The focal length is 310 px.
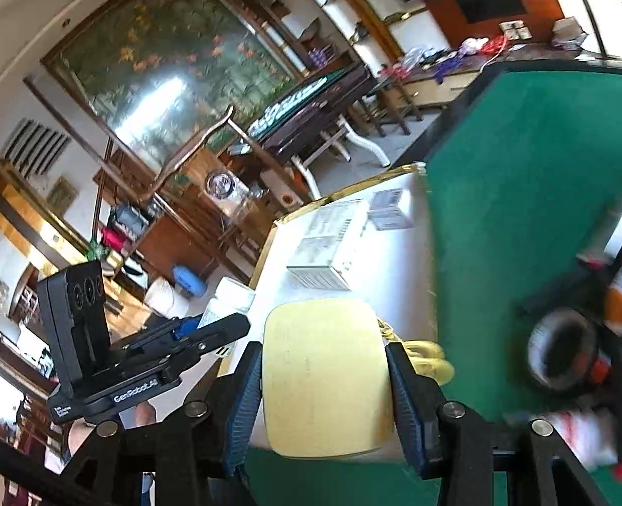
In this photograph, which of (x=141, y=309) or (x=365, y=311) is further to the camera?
(x=141, y=309)

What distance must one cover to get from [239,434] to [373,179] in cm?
35.1

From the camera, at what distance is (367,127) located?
259.5 cm

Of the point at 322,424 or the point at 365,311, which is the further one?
the point at 365,311

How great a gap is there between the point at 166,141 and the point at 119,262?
1.244 m

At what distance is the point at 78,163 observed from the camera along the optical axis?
3336 millimetres

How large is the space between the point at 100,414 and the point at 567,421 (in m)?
0.293

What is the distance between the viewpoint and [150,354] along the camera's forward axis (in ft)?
0.563

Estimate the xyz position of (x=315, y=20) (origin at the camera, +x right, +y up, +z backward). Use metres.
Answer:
(0.024, 2.436, -2.569)

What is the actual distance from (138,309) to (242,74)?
259.7 centimetres

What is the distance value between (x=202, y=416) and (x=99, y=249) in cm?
320.1

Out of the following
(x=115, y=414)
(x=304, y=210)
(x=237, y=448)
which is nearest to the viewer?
(x=237, y=448)

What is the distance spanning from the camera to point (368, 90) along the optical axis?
1.648 meters

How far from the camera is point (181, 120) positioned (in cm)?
260.7

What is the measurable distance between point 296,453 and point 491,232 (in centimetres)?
27.6

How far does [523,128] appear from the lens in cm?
33.4

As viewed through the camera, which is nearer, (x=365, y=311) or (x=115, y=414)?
(x=365, y=311)

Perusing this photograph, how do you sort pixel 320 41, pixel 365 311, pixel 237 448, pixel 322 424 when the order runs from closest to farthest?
pixel 237 448 < pixel 322 424 < pixel 365 311 < pixel 320 41

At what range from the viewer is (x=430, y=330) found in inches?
9.54

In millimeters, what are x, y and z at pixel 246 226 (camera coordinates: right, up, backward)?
(-222, 94, -1055)

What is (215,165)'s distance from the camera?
0.996 meters

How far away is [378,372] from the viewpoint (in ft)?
0.326

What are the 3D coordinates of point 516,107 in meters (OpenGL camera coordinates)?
(0.322, 0.238, -0.373)
